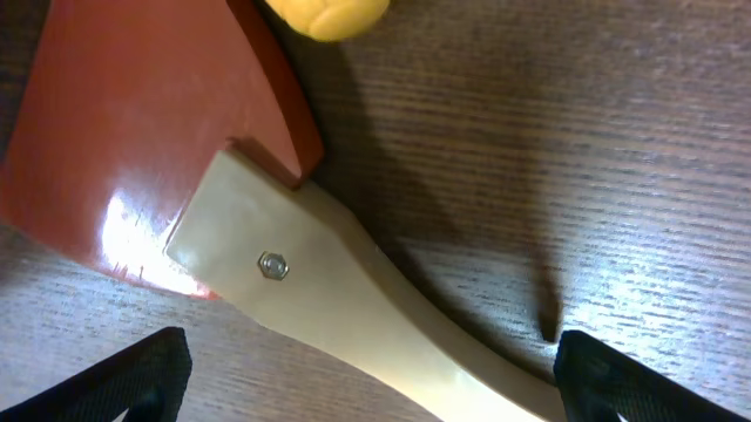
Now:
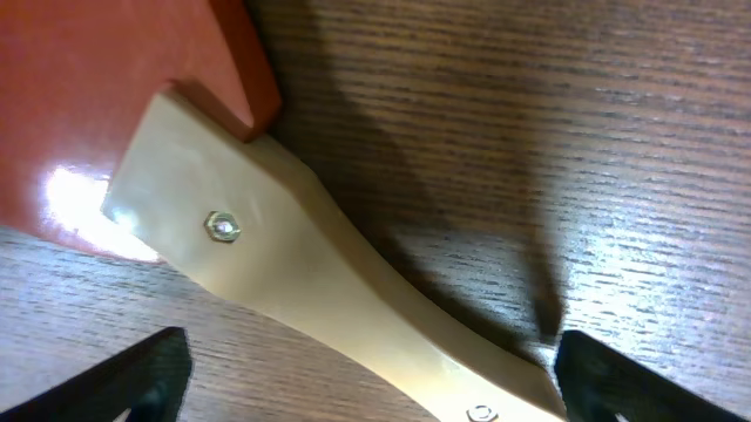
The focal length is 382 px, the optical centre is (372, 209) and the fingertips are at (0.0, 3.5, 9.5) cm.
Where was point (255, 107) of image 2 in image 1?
[303, 160]
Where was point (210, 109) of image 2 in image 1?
[264, 162]
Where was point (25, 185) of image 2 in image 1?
[99, 228]
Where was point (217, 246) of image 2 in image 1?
[269, 282]
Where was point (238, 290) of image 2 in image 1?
[285, 324]
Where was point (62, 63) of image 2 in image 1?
[138, 126]
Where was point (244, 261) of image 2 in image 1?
[292, 295]
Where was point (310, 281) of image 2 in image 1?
[351, 315]
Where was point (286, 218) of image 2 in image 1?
[331, 256]
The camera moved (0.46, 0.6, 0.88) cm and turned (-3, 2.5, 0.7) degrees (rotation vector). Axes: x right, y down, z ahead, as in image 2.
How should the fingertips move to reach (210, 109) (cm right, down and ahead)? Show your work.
Same point in image 1: (264, 162)
Lens distortion: small
Without the rotation = (264, 162) rotated by (3, -2.5, -0.7) degrees = (244, 142)
Disparity in x = 244 - 210 = 34 px
Pixels from centre = 244 - 372 = -128 px
Depth = (focal length · move right - pixels from centre · move ahead) / disparity = (382 · 0.46 - (-128) · 0.88) / 34 = (175.72 - (-112.64)) / 34 = 288.36 / 34 = 8.5 cm
Right of the camera = (x - centre x) · depth / focal length = (210 - 372) · 8.5 / 382 = -3.6 cm
Down from the camera = (y - centre y) · depth / focal length = (109 - 209) · 8.5 / 382 = -2.2 cm
Offset = (right, down, depth) - fingertips = (-3.6, -2.2, 8.5) - (0.0, 3.5, 9.5) = (-3.6, -5.7, -1.0) cm
Would the fingertips close on that exact spot? no
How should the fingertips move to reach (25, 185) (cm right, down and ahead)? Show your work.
Same point in image 1: (99, 228)
Lens distortion: small
Without the rotation = (99, 228) rotated by (3, -2.5, -0.7) degrees = (74, 212)
Disparity in x = 74 - 25 = 49 px
Pixels from centre = 74 - 372 = -298 px
Depth = (focal length · move right - pixels from centre · move ahead) / disparity = (382 · 0.46 - (-298) · 0.88) / 49 = (175.72 - (-262.24)) / 49 = 437.96 / 49 = 8.9 cm
Right of the camera = (x - centre x) · depth / focal length = (25 - 372) · 8.9 / 382 = -8.1 cm
Down from the camera = (y - centre y) · depth / focal length = (185 - 209) · 8.9 / 382 = -0.6 cm
Offset = (right, down, depth) - fingertips = (-8.1, -0.6, 8.9) - (0.0, 3.5, 9.5) = (-8.1, -4.1, -0.6) cm
Would the fingertips close on that exact spot? no
